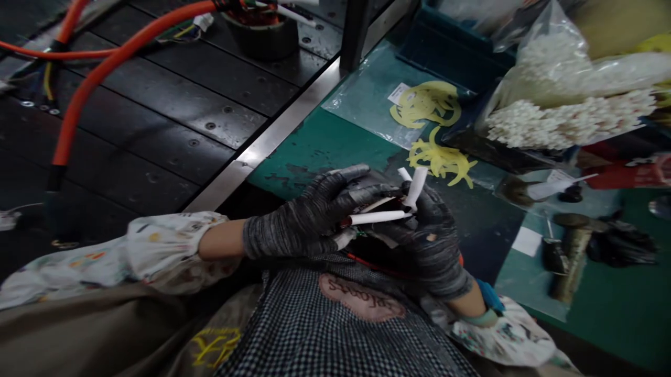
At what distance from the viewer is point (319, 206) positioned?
17.5cm

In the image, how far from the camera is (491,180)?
327 mm

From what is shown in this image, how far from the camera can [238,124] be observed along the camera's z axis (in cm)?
30.1

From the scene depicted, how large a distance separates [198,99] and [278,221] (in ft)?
1.15

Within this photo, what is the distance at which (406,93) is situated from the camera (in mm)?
332

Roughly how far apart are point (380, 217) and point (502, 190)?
33.5 cm

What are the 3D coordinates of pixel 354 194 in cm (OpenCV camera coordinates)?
(2.1, 0.6, 15.7)

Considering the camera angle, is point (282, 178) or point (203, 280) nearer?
point (203, 280)

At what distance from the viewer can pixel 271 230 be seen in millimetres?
170

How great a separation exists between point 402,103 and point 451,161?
0.18m

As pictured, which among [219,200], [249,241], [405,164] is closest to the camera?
[249,241]

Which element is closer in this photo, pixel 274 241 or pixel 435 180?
pixel 274 241

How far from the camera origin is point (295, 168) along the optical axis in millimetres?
299

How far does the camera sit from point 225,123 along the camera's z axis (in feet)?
0.99

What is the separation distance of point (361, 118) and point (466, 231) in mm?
351

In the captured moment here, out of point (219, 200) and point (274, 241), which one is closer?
point (274, 241)

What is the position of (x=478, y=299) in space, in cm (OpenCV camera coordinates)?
(16.9, 17.0, 19.1)

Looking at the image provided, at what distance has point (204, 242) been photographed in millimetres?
175

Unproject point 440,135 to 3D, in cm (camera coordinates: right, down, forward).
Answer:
(21.7, -14.5, 33.1)

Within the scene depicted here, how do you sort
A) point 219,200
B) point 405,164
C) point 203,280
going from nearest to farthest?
point 203,280 < point 219,200 < point 405,164

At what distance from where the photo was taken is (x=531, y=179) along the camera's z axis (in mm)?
338

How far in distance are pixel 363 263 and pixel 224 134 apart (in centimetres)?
45.0

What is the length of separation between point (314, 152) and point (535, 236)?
489mm
